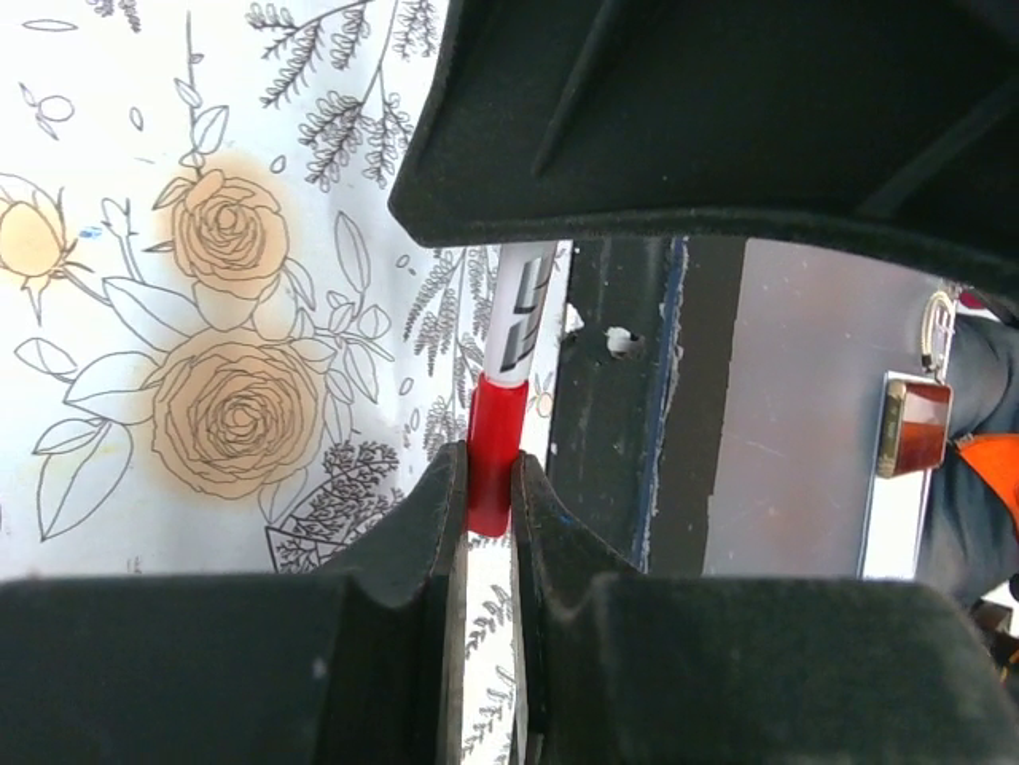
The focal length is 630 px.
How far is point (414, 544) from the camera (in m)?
0.09
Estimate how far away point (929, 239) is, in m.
0.06
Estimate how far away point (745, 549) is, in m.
0.34
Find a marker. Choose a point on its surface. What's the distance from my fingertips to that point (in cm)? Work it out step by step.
Where the fingertips would meet: at (491, 464), depth ≈ 14.9 cm
Marker: at (526, 263), depth ≈ 11.3 cm
Forward = object depth − fingertip depth = 11.3 − 14.9 = -3.6 cm
Right of the fingertips ≈ 0.7 cm
Down from the fingertips ≈ -4.0 cm
Straight-line distance = √(forward² + right² + down²) = √((-3.6)² + 0.7² + (-4.0)²) = 5.4 cm
